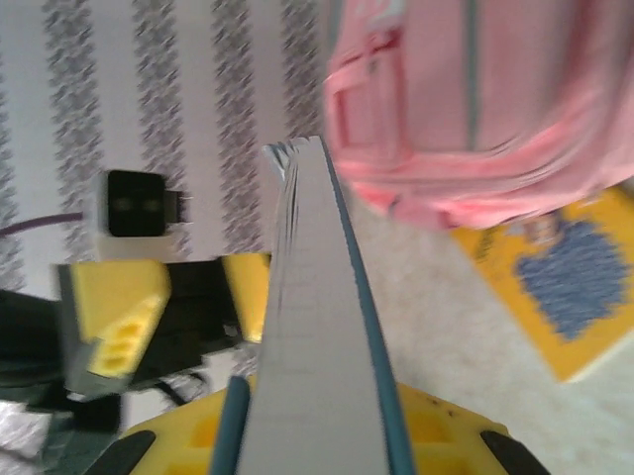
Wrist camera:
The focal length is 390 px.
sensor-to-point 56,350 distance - 251mm
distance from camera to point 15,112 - 628mm
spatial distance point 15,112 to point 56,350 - 571mm
